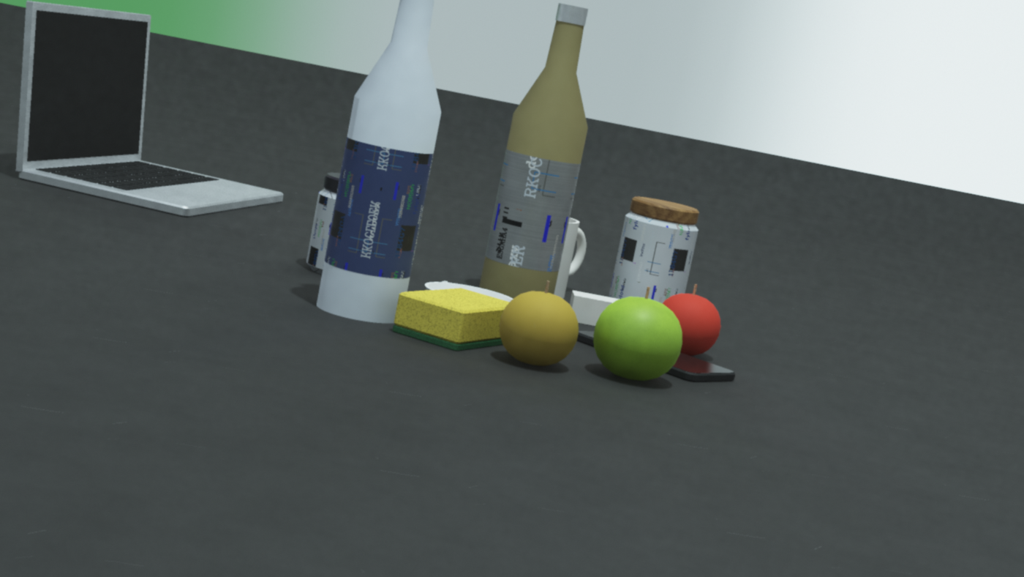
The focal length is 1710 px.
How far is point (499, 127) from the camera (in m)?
4.554
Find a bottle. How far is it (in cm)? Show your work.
Location: (540, 170)
Edge pixels: (507, 144), (580, 159)
Size in the image = sqrt((580 - 507)^2 + (159 - 144)^2) = 75 px
Real size ≈ 7.5 cm
Depth = focal length * real size / size in the image = 1710 * 7.5 / 75 = 171.0 cm
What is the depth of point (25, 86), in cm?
187.3
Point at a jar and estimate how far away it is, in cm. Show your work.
Location: (654, 250)
Edge pixels: (619, 245), (691, 260)
Size in the image = sqrt((691 - 619)^2 + (260 - 245)^2) = 74 px
Real size ≈ 7.4 cm
Depth = focal length * real size / size in the image = 1710 * 7.4 / 74 = 171.0 cm
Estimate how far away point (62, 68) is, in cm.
194.4
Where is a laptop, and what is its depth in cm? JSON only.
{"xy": [103, 116], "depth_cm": 205.9}
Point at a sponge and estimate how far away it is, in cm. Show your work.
Location: (450, 318)
Edge pixels: (396, 307), (499, 327)
Size in the image = sqrt((499 - 396)^2 + (327 - 307)^2) = 105 px
Real size ≈ 9.0 cm
Depth = focal length * real size / size in the image = 1710 * 9.0 / 105 = 146.6 cm
